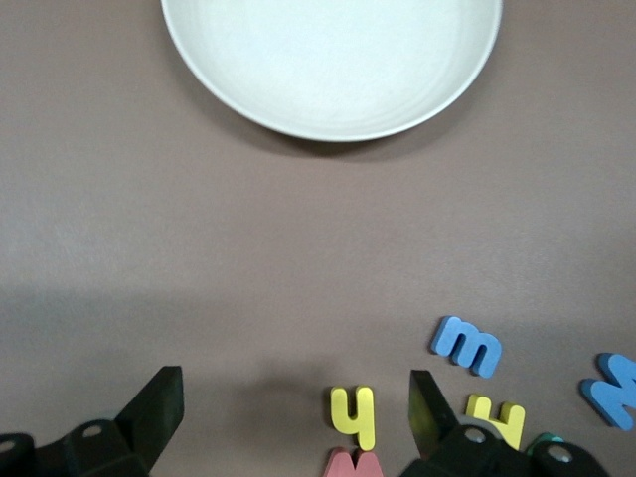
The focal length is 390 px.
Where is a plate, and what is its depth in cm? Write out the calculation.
Position in the image: (319, 70)
Edges: (192, 71), (479, 71)
Apparent size = 479 - 192 = 287 px
Real size ~ 16.1 cm
Distance from the camera = focal length * real size / apparent size = 390 * 16.1 / 287 = 21.9 cm
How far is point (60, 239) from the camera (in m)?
0.219
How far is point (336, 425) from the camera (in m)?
0.209
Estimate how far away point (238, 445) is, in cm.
21.1
